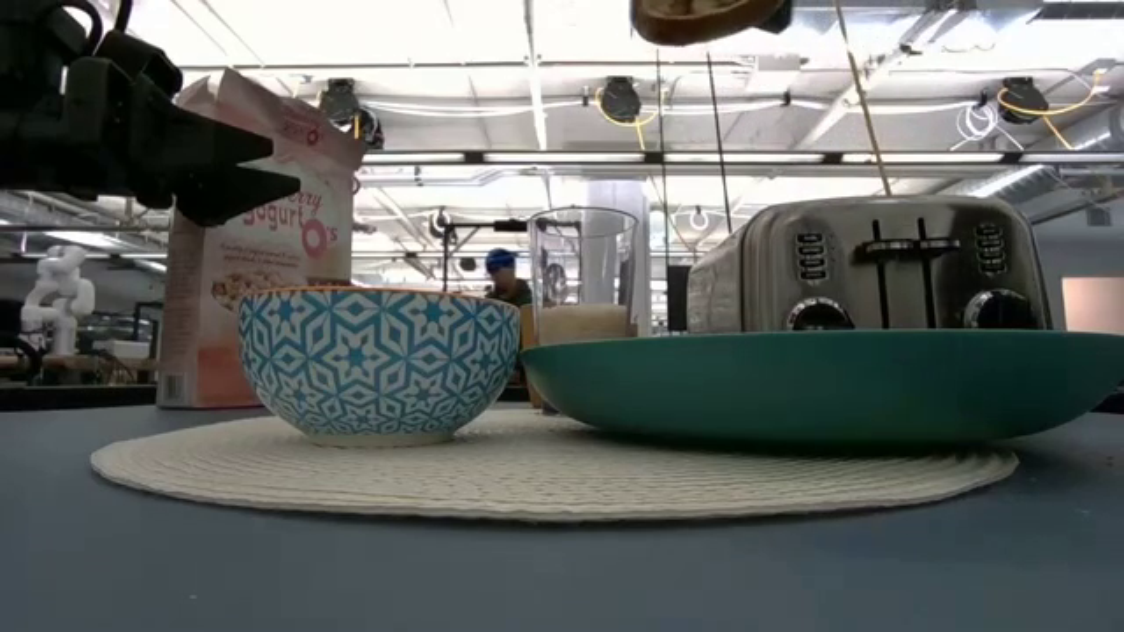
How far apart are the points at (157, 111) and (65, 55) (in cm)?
13.2
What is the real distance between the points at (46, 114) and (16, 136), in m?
0.022
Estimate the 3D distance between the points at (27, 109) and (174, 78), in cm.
9.3
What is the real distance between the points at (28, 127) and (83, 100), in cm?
9.5
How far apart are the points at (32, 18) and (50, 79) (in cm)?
4.0
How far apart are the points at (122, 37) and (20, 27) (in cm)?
6.3
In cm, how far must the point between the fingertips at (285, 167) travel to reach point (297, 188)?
3.9
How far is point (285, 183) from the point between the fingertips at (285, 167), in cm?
4.1
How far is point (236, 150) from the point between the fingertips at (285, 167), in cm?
5.2
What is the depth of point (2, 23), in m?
0.381
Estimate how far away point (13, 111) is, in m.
0.379
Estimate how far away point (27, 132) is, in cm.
37.5
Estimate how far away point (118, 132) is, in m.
0.344
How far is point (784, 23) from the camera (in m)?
0.470
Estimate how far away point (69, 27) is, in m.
0.417
